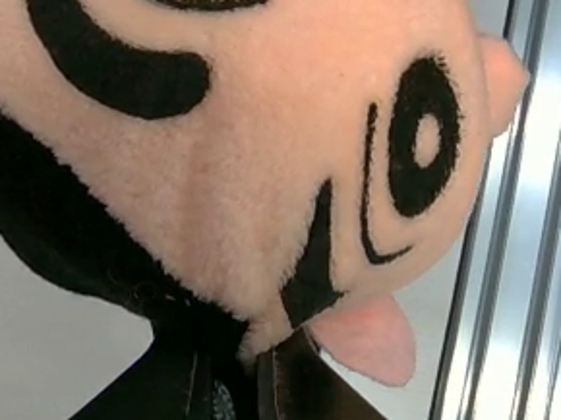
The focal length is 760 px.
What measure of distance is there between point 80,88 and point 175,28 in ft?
0.047

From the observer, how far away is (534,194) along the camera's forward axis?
0.461 m

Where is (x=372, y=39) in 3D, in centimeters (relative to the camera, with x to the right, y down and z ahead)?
(1.2, -2.3, 10.5)

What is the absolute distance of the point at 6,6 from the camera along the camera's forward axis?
98mm

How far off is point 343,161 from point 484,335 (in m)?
0.368

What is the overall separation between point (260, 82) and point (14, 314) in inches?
14.38

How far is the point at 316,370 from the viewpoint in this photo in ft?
0.332

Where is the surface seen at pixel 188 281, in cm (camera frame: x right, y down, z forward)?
(-1.2, 0.9, 9.9)

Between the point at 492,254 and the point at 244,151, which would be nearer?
the point at 244,151

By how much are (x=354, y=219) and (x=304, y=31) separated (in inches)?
1.05

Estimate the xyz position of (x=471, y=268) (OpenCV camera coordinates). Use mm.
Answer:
(111, 34, 451)

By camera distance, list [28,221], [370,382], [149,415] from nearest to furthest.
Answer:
[149,415], [28,221], [370,382]

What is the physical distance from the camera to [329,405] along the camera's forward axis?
0.290ft

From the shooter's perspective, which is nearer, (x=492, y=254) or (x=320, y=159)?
(x=320, y=159)

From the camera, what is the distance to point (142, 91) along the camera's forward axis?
0.312ft

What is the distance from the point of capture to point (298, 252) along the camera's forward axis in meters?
0.102

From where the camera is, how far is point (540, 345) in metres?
0.447

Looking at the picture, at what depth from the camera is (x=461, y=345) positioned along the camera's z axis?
1.456ft

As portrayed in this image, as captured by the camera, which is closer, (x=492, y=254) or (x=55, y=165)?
(x=55, y=165)

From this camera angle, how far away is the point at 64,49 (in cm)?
9.6

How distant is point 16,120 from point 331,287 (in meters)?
0.049

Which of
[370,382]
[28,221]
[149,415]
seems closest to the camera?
[149,415]
